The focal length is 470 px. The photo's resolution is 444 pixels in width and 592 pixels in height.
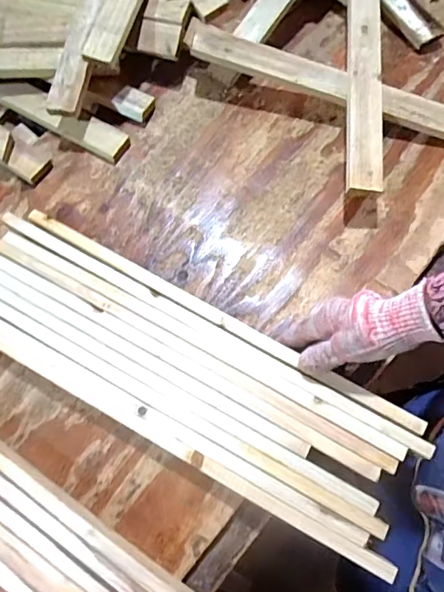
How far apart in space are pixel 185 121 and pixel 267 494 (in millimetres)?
476

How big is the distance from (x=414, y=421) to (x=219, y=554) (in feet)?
0.796

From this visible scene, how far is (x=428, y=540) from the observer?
1.627ft

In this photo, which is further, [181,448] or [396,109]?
[396,109]

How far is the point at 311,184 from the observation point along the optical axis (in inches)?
23.81

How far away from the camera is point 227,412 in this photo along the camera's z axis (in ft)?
1.596

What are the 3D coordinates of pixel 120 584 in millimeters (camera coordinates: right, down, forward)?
(-94, 266, 440)

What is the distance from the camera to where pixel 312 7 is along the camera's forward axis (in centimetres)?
66.6

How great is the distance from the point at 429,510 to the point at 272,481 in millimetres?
170

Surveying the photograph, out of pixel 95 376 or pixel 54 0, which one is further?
pixel 54 0

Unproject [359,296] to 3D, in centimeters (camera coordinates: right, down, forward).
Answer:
(13.3, 0.1, 45.9)

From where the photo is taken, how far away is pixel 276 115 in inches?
25.13

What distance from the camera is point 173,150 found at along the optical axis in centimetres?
62.7

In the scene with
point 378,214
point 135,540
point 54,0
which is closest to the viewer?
point 135,540

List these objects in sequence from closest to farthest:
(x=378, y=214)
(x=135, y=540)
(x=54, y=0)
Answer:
1. (x=135, y=540)
2. (x=378, y=214)
3. (x=54, y=0)

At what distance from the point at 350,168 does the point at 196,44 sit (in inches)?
10.00

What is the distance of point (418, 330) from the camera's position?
41.3cm

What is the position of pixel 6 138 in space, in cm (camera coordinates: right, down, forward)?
(-27.6, -20.2, 60.8)

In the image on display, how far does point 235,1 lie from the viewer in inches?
27.75

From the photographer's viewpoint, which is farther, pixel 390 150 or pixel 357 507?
pixel 390 150

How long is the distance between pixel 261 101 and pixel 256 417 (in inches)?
16.67

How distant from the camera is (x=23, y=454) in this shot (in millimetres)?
522

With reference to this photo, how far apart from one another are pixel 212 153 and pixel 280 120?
103mm
